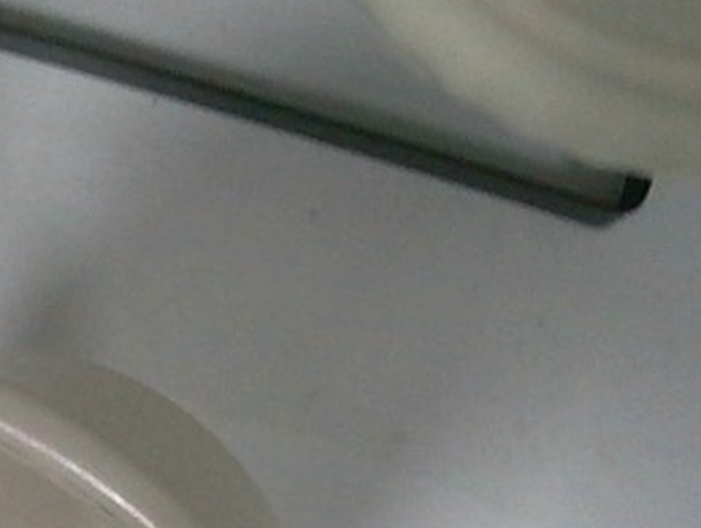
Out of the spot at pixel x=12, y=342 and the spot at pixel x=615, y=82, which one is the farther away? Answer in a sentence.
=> Of the spot at pixel x=12, y=342 and the spot at pixel x=615, y=82, the one farther from the camera is the spot at pixel x=12, y=342.
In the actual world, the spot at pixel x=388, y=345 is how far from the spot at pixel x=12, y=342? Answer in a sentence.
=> Between the spot at pixel x=388, y=345 and the spot at pixel x=12, y=342, the distance is 0.074 m.
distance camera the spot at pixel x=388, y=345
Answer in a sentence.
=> The spot at pixel x=388, y=345 sits 0.214 m from the camera.
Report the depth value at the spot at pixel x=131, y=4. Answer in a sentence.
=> In this image, the depth of the spot at pixel x=131, y=4 is roughly 0.213 m.
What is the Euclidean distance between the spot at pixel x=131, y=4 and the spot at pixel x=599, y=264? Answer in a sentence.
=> The distance of the spot at pixel x=131, y=4 from the spot at pixel x=599, y=264 is about 0.104 m.
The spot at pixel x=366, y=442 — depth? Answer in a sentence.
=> The camera is separated from the spot at pixel x=366, y=442 by 0.210 m.
